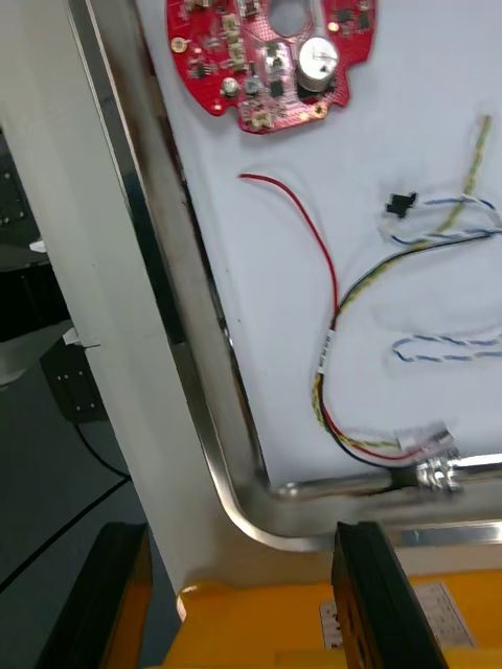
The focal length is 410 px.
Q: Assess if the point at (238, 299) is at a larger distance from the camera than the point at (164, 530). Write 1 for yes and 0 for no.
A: 0
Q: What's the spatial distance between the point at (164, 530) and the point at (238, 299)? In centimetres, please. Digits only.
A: 17.4
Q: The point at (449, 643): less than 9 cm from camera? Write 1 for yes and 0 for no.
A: 0
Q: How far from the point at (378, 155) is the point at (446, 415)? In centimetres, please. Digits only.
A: 13.4
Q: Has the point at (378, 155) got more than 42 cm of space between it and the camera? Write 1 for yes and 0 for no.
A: 0
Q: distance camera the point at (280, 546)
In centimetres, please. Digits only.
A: 22.3
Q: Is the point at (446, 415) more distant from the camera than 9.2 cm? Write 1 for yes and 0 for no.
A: 1
